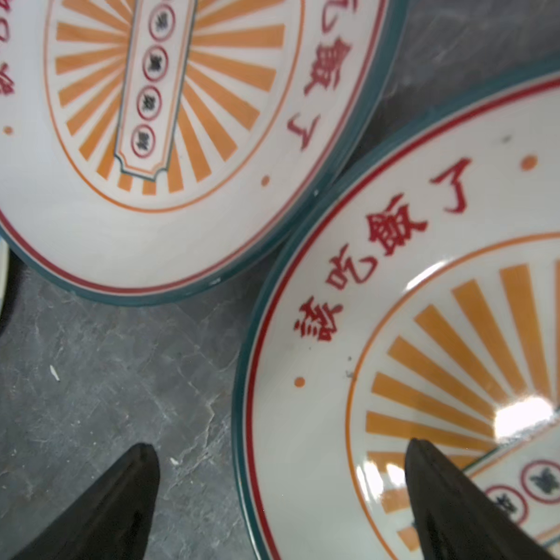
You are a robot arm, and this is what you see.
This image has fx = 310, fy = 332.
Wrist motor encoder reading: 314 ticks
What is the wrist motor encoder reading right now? The wrist motor encoder reads 314 ticks.
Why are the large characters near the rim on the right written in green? They're red, not green.
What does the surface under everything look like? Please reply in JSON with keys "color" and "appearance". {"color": "gray", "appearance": "mottled, with small pale marks"}
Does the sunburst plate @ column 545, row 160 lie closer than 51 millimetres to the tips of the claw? No.
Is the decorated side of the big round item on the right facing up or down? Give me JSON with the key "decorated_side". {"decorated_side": "up"}
